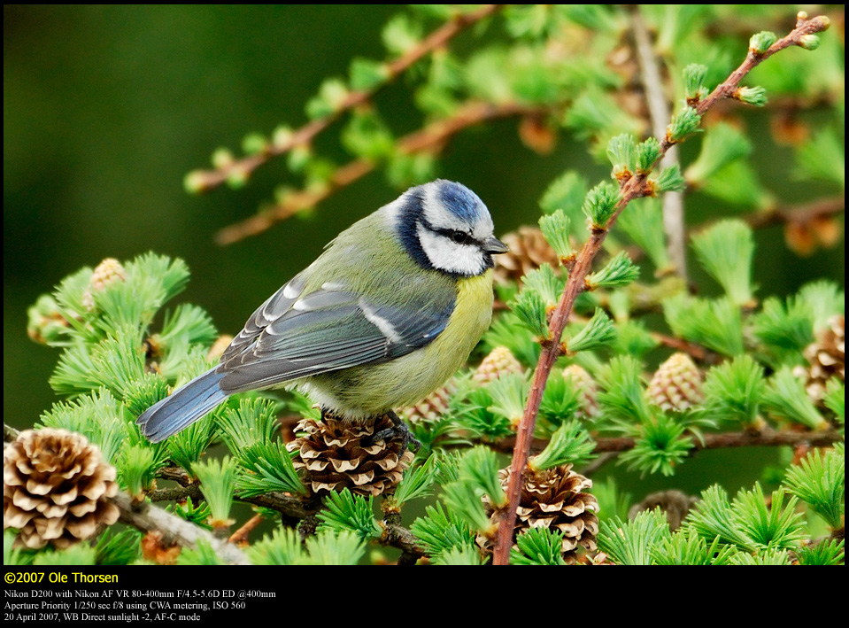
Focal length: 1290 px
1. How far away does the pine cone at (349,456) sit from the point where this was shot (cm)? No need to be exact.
33 cm
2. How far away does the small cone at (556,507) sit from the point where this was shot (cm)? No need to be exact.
31 cm
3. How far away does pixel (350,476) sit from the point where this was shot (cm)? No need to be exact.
33 cm
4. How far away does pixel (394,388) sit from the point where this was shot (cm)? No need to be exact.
40 cm
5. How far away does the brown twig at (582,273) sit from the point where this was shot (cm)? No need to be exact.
30 cm
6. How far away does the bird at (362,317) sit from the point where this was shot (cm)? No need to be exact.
42 cm
